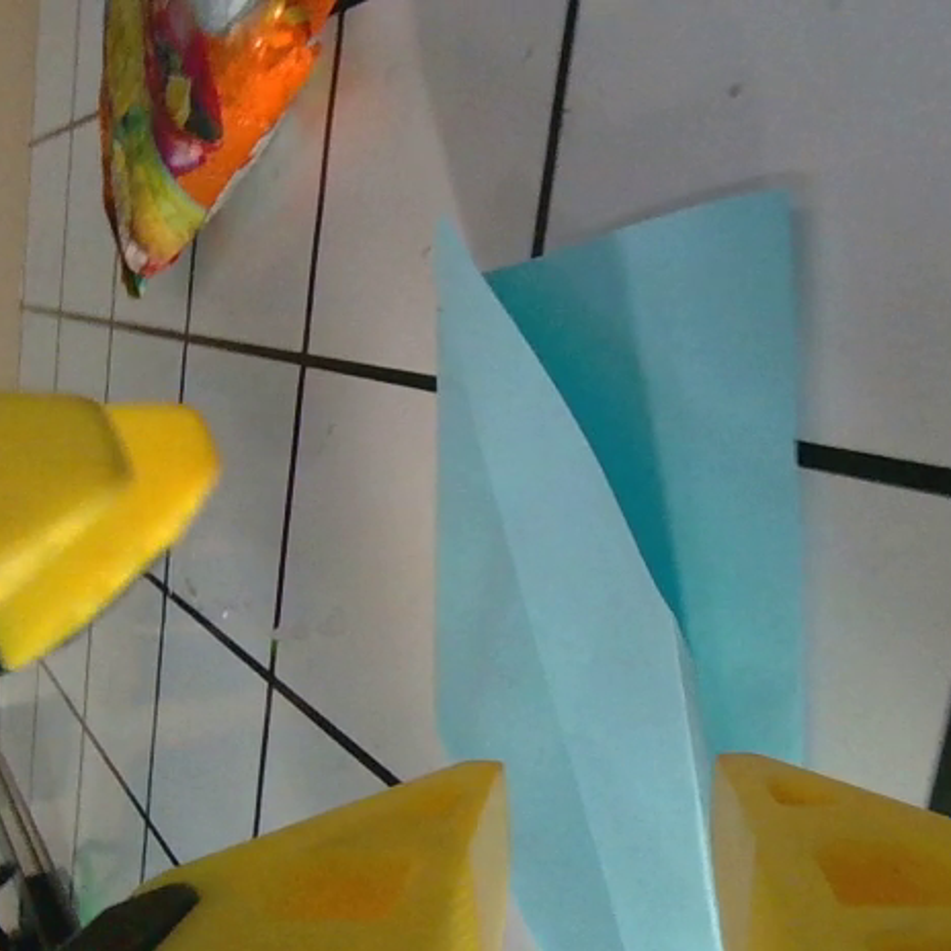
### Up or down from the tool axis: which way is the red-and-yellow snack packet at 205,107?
up

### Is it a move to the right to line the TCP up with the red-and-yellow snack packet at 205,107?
no

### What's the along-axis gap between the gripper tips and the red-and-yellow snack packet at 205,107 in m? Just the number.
0.192

